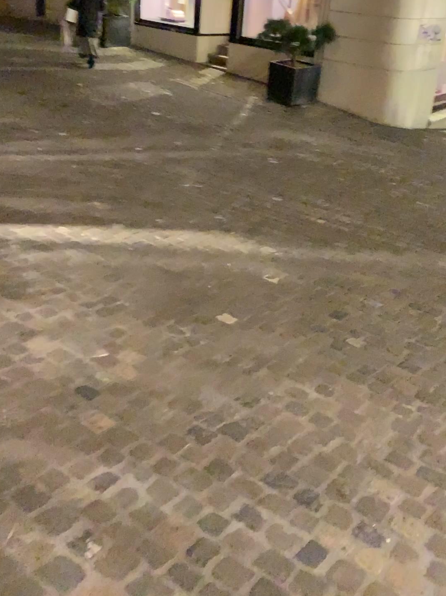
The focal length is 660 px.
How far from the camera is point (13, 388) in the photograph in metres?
2.38

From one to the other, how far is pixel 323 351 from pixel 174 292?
0.83 metres

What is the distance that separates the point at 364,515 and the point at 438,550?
0.72 ft

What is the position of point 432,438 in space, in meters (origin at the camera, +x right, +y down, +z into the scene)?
(0.77, 0.51, 2.48)

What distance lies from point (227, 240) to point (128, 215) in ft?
2.32

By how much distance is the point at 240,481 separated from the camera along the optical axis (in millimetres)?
2090

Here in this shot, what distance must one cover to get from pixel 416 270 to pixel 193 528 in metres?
2.83

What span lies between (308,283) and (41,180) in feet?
7.23

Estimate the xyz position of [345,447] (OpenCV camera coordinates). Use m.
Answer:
(0.42, 0.52, 2.34)

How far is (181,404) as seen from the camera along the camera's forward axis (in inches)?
96.4

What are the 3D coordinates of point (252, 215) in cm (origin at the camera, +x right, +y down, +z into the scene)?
(22, -61, 481)

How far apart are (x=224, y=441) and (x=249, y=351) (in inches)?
27.6

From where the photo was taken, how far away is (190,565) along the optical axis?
1.75m

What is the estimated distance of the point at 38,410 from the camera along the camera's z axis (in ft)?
7.49

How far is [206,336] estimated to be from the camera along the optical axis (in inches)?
118

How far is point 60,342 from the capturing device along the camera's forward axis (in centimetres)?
274

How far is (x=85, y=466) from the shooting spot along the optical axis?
2046 millimetres

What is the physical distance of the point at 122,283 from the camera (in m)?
3.39
